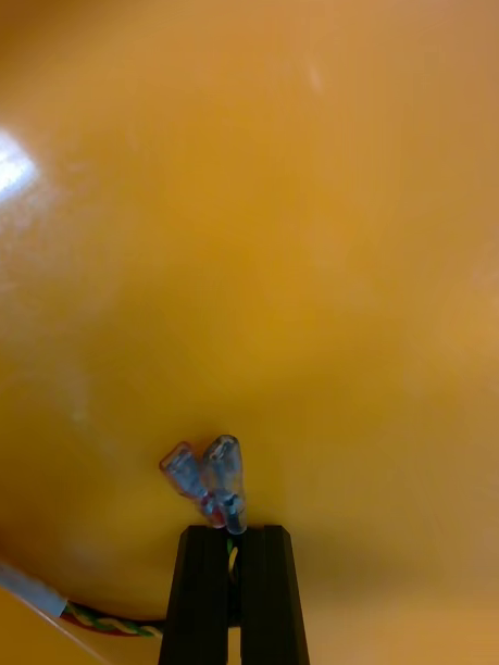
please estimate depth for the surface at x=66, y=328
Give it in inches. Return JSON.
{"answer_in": 3.0}
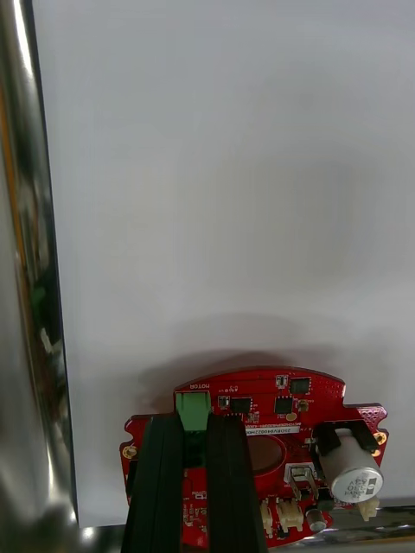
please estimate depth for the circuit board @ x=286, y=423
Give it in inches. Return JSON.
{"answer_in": 4.4}
